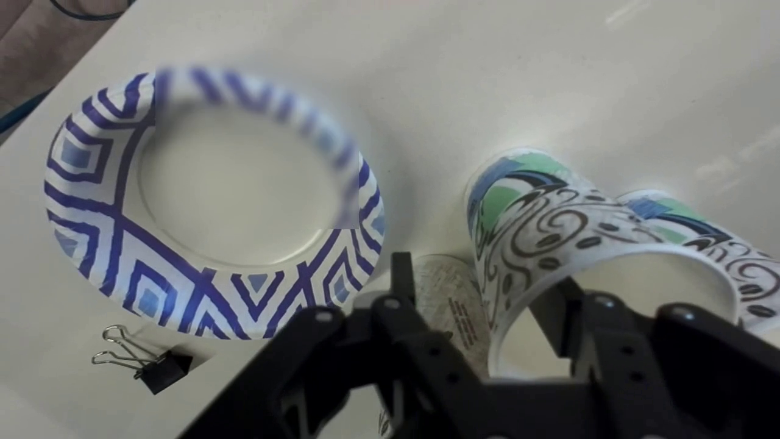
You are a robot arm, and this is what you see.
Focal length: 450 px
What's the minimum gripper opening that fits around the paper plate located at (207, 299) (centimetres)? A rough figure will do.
15
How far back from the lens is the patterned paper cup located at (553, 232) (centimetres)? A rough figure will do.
15
